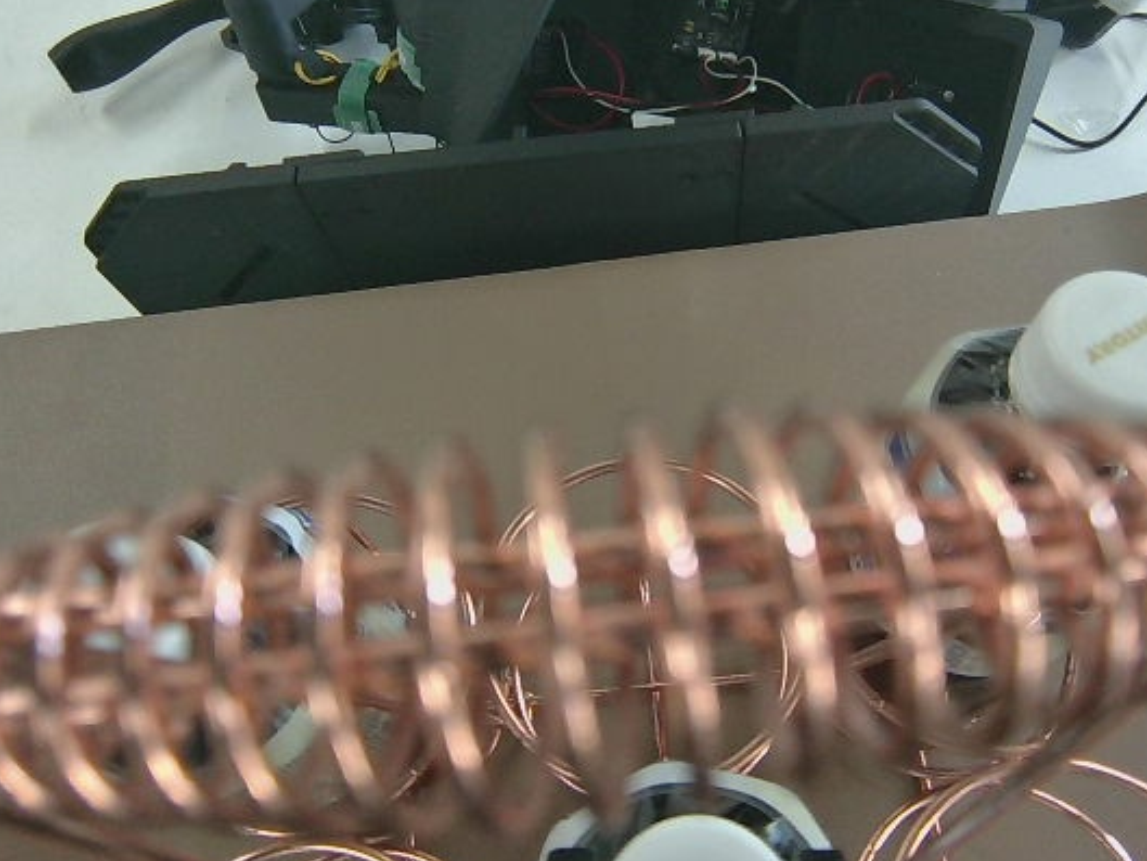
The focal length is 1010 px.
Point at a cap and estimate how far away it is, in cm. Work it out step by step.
Location: (1117, 345)
Opposite edges: (1109, 419), (1117, 272)
Apparent span = sqrt((1117 - 1109)^2 + (419 - 272)^2) = 147 px
True span ≈ 2.6 cm
Distance = focal length * true span / apparent span = 1010 * 2.6 / 147 = 17.9 cm
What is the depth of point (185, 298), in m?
0.482
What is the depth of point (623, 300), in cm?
43.7
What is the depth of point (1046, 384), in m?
0.184
